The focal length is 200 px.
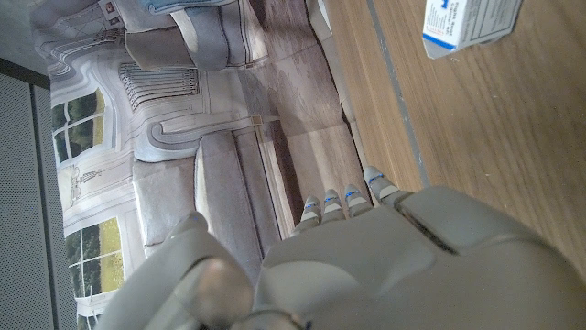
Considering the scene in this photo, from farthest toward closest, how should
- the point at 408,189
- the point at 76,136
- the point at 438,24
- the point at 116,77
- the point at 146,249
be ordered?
the point at 76,136 > the point at 116,77 > the point at 146,249 > the point at 408,189 > the point at 438,24

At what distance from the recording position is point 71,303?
40.25 inches

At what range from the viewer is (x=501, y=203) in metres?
0.14

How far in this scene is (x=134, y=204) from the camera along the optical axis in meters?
0.48

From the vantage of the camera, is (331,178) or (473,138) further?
(331,178)

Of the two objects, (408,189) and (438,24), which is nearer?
(438,24)

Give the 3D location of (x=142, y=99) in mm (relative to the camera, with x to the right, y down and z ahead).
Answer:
(-369, -169, 494)

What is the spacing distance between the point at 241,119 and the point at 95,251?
467mm

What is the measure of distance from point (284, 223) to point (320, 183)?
0.12 meters

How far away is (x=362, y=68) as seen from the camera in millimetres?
377

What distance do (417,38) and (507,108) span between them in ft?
0.36

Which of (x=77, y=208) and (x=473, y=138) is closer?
(x=473, y=138)

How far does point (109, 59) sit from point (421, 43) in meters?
0.73

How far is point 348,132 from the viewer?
20.65 inches

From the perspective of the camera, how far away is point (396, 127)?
28.9 centimetres

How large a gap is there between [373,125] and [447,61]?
0.774 ft

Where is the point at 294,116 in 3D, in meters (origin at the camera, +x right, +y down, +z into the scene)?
(0.001, -0.140, 0.529)

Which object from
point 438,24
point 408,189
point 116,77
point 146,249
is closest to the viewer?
point 438,24

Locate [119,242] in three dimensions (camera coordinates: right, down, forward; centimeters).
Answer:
(-41.7, 14.7, 48.5)

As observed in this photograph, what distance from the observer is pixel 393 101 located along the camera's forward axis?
282 mm

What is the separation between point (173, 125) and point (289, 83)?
12.15 inches

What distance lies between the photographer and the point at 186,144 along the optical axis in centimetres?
47.2

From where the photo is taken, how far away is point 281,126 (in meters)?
0.51
